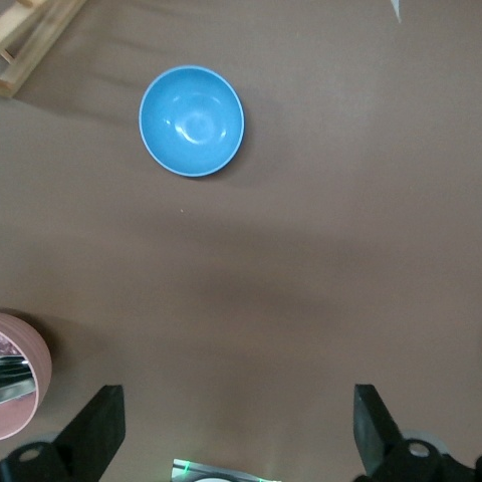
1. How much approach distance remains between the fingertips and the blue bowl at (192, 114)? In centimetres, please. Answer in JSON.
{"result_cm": 37.7}
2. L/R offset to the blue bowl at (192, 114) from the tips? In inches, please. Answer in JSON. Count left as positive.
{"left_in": 3.5}
